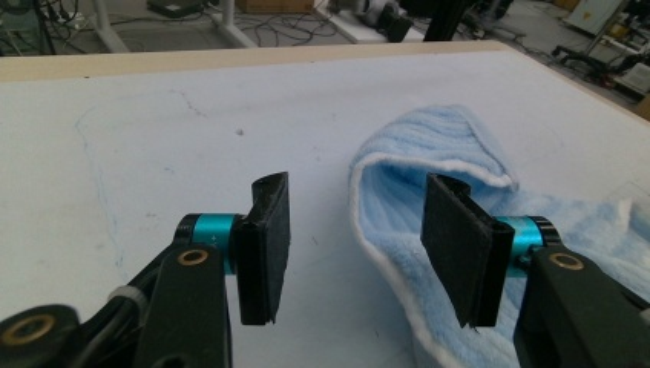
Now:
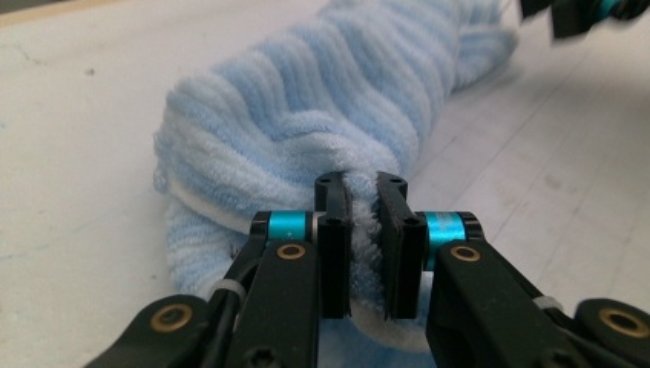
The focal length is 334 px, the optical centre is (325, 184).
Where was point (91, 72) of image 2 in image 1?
[240, 133]
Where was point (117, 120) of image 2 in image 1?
hidden
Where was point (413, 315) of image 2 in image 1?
on the gripper
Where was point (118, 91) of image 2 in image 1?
[263, 158]
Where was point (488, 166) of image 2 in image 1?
hidden
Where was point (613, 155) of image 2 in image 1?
out of view
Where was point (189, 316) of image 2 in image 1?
on the gripper
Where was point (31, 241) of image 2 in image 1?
hidden
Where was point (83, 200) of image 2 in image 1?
hidden
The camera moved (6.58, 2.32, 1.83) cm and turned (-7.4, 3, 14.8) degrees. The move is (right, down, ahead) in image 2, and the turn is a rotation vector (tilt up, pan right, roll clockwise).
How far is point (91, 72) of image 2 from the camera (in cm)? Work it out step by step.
Match in image 1: (240, 133)
Lens distortion: small
With the camera's turn undone = (240, 133) rotated by (7.4, -3, -14.8) degrees = (203, 114)
Disparity in x = 203 − 91 = 112 px
Pixels from centre = 203 − 325 = -122 px
Depth = (focal length × move right − pixels from centre × move ahead) / disparity = (334 × 6.58 − (-122) × 1.83) / 112 = (2197.72 − (-223.26)) / 112 = 2420.98 / 112 = 21.6 cm
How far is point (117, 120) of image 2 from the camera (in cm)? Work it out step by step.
Match in image 1: hidden, so can't triangulate
Depth ≈ 18.5 cm
